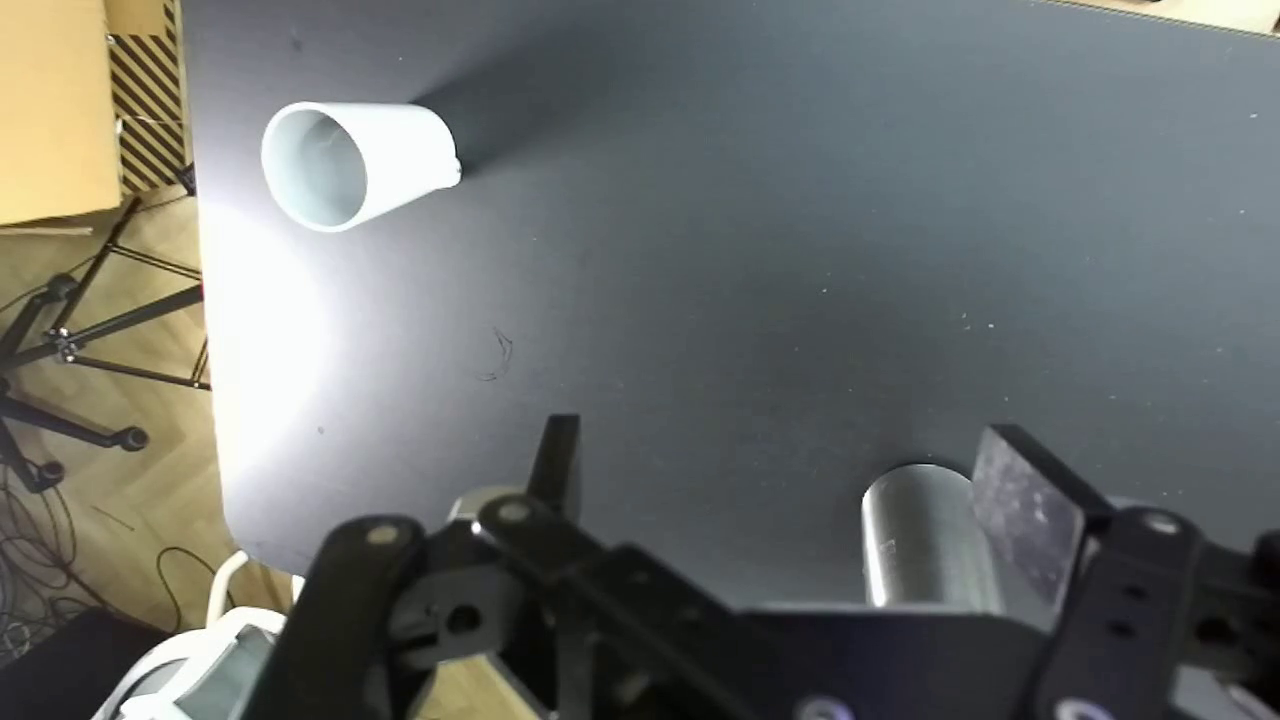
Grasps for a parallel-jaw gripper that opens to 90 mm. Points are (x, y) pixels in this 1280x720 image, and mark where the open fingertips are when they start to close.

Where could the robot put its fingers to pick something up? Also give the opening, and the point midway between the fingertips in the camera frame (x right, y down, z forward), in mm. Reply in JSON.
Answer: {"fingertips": [[316, 96], [357, 230]], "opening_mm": 90, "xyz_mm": [-209, -136, 502]}

